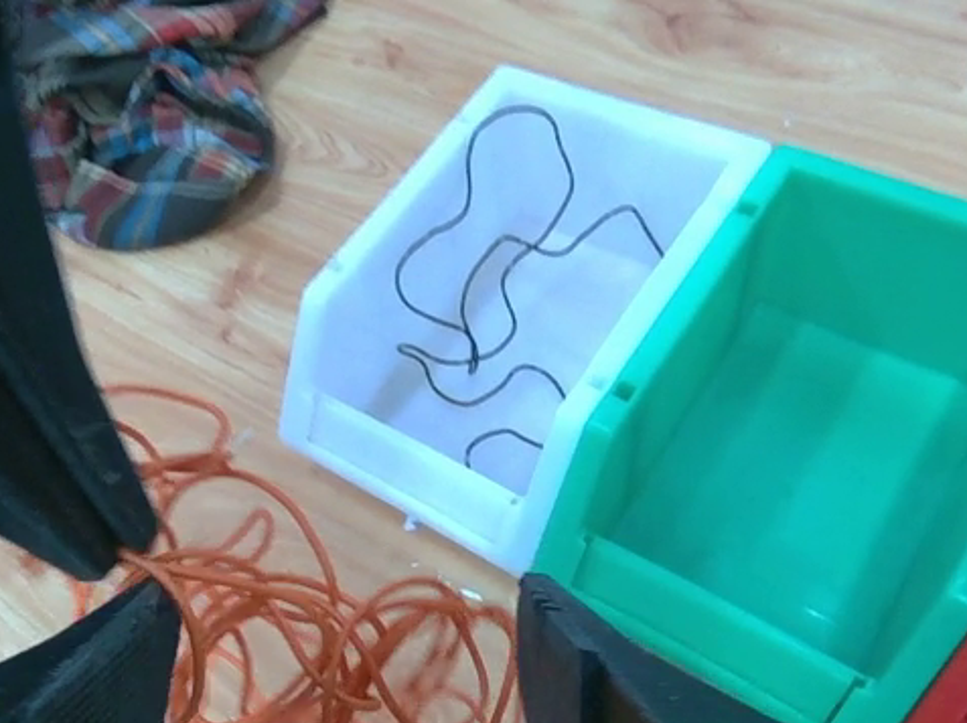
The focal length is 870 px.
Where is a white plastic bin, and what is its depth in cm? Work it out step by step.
Pixel: (659, 163)
Endpoints: (378, 494), (609, 97)
Apparent size = √((609 - 378)² + (494 - 97)²) = 459 px
True size ≈ 18.3 cm
Distance from the camera = focal length × true size / apparent size = 870 × 18.3 / 459 = 34.7 cm
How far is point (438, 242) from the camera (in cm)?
37.3
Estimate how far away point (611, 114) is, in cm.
34.3
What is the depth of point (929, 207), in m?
0.294
